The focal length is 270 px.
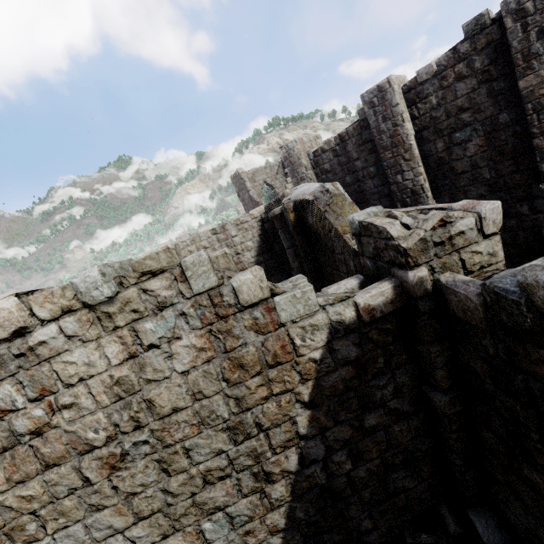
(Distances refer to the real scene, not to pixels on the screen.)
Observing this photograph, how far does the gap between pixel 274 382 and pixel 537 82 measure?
1038 cm

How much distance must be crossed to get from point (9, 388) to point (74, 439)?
38.0 inches

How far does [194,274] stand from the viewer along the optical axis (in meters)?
3.29

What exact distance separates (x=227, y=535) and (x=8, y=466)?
2.98 m

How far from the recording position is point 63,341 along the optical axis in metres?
3.21

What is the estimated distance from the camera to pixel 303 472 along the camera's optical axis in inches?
155

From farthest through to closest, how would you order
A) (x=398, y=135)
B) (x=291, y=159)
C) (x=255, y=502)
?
(x=291, y=159)
(x=398, y=135)
(x=255, y=502)

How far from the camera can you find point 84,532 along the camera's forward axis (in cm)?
358

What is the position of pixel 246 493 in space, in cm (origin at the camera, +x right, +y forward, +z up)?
(-37, 386, -314)

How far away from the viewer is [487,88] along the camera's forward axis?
8328mm

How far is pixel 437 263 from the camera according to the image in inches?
131

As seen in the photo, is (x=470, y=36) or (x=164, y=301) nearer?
(x=164, y=301)

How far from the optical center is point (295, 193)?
8.02m

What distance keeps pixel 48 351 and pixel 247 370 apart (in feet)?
7.78

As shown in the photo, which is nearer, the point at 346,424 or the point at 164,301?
the point at 164,301

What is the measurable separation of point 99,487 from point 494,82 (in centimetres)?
1312

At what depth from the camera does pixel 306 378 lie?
3.71m

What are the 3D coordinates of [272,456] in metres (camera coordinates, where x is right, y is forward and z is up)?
(0.01, 3.82, -2.59)

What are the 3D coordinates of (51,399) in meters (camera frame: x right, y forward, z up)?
(-2.65, 3.26, -1.52)

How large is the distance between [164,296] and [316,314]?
194 cm

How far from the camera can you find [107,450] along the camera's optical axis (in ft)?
11.2

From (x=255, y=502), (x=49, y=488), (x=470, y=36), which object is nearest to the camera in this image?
(x=49, y=488)

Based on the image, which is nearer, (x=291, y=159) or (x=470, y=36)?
(x=470, y=36)
